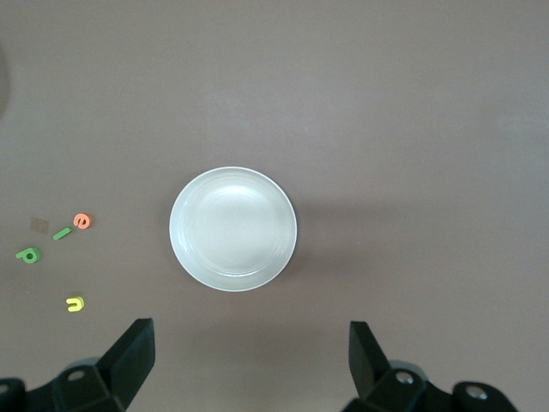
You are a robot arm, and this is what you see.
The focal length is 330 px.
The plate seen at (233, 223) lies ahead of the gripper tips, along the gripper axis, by 372mm.
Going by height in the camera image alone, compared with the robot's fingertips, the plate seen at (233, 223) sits higher.
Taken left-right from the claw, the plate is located 55mm to the left.
